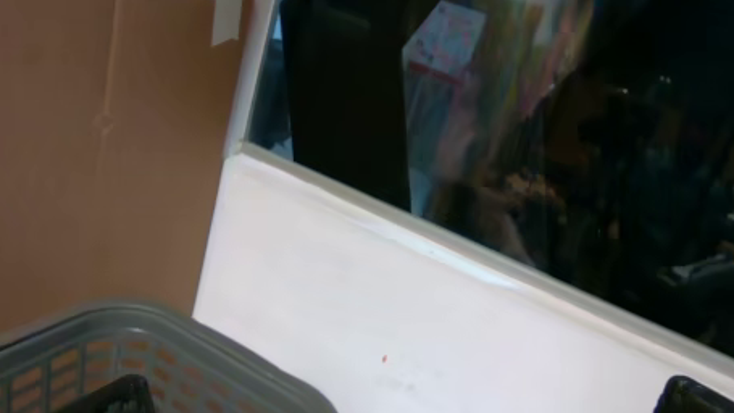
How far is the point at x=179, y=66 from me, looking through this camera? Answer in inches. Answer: 26.7
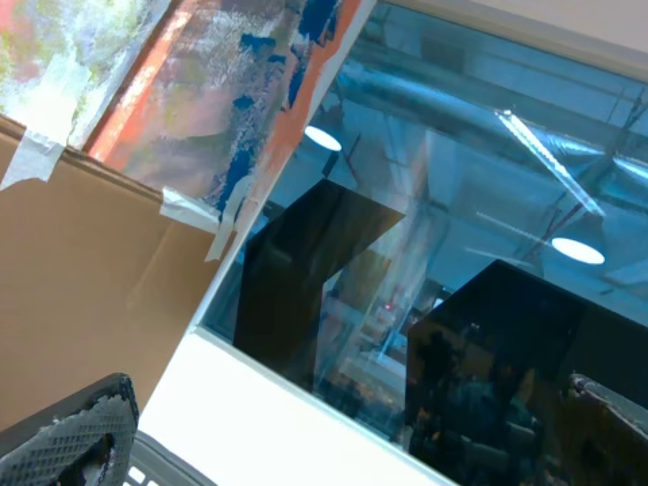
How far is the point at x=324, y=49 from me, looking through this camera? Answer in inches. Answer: 37.5
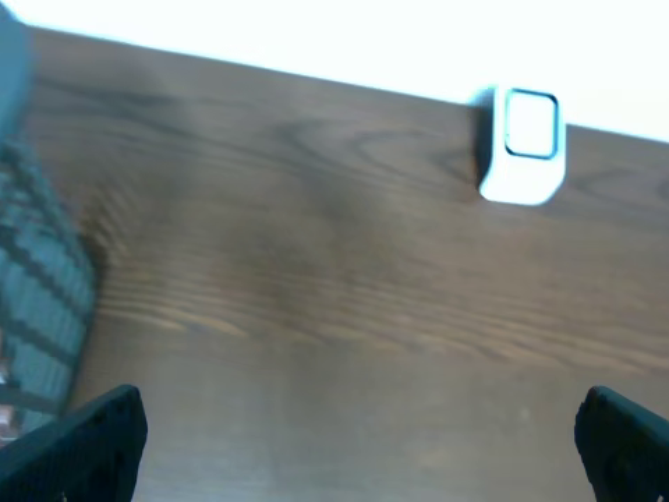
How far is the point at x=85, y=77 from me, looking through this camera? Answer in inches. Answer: 21.5
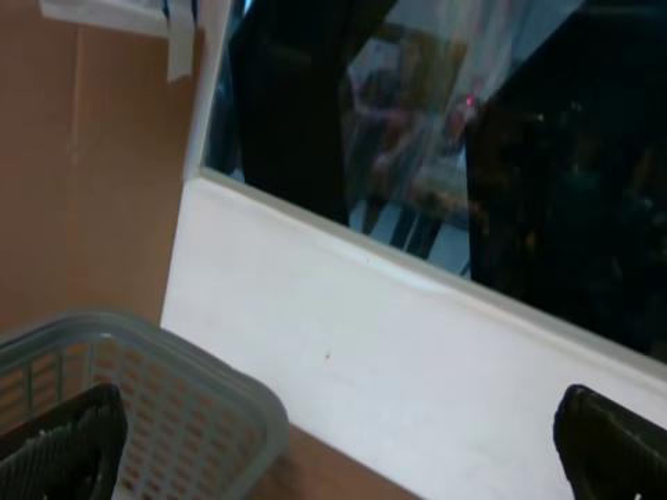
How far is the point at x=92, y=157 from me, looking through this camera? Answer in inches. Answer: 23.7
